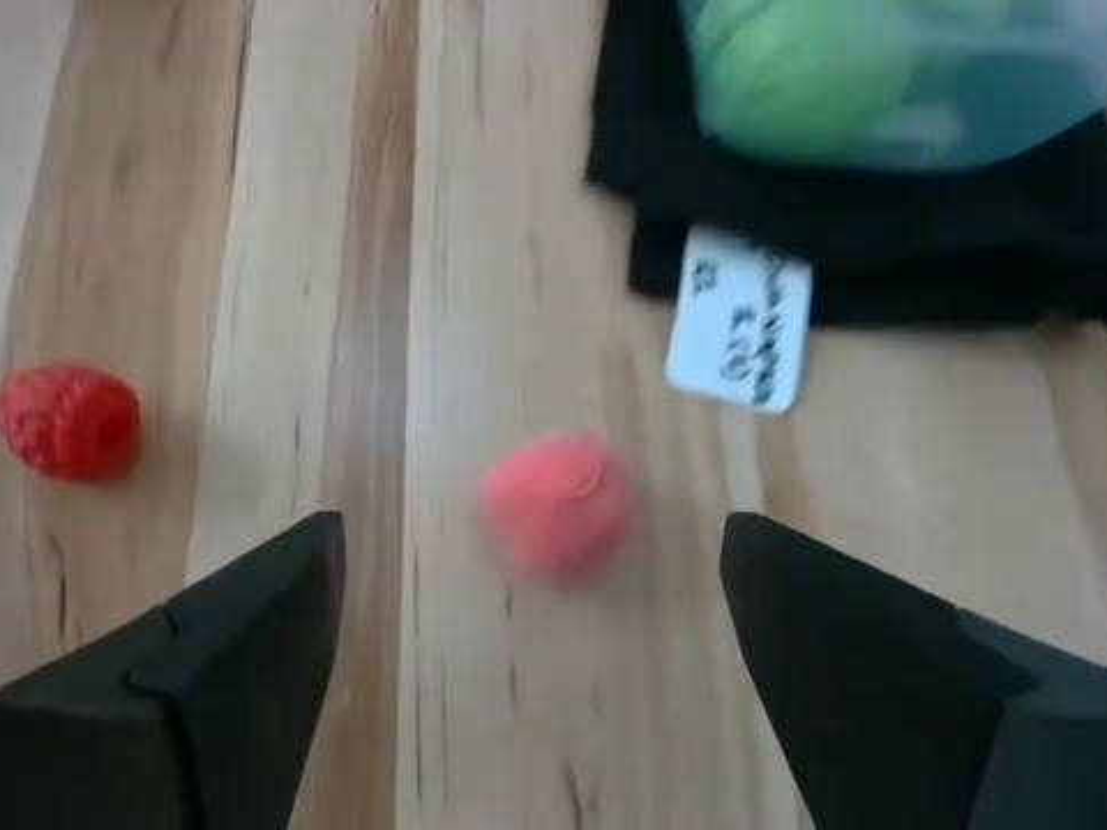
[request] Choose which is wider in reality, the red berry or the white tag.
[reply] white tag
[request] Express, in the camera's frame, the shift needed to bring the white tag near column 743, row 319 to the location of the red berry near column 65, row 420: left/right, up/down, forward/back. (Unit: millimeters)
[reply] left: 146, down: 27, back: 56
